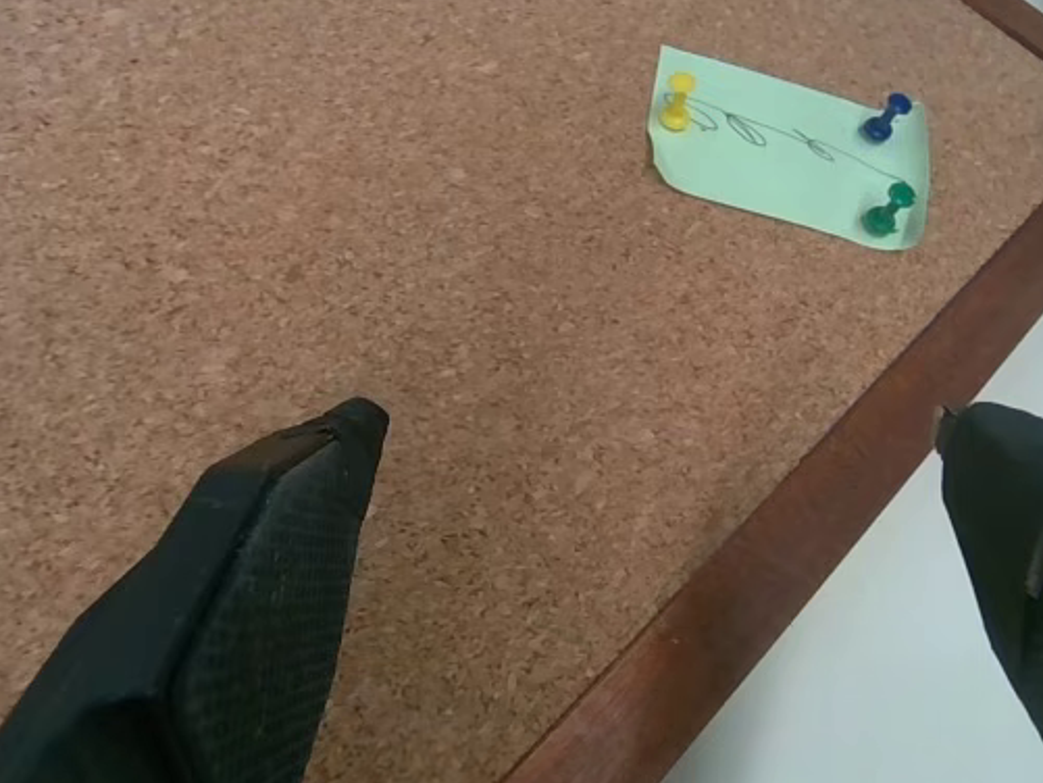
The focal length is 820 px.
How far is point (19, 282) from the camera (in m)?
0.14
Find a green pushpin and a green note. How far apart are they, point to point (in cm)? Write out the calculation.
Green pushpin: at (879, 221), depth ≈ 19.3 cm
Green note: at (773, 148), depth ≈ 20.0 cm
Offset across the image ≈ 3.0 cm
Depth offset = 20.0 - 19.3 = 0.7 cm
Total distance = sqrt(offset across the image^2 + depth offset^2) = sqrt(3.0^2 + 0.7^2) = 3.1 cm
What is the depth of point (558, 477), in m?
0.15
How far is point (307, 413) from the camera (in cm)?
14.3
